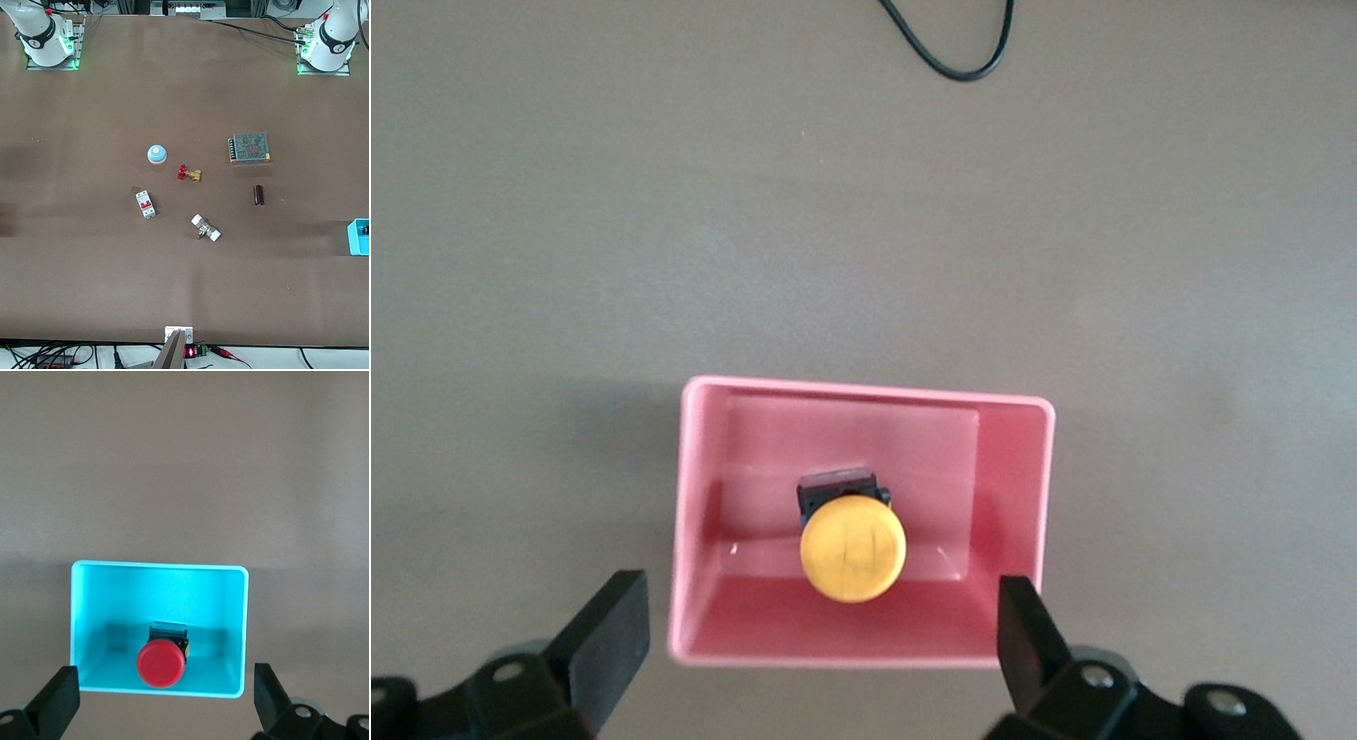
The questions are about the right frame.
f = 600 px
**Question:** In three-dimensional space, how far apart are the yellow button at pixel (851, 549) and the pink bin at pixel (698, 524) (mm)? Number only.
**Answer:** 69

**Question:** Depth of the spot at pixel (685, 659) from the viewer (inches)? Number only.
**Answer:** 8.8

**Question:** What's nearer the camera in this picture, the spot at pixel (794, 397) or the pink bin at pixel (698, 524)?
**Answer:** pink bin at pixel (698, 524)

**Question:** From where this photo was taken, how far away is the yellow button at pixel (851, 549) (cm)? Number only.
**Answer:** 21.4

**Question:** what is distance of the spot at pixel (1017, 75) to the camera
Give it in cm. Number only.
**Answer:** 30.7

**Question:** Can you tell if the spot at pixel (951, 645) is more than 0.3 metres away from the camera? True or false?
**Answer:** false

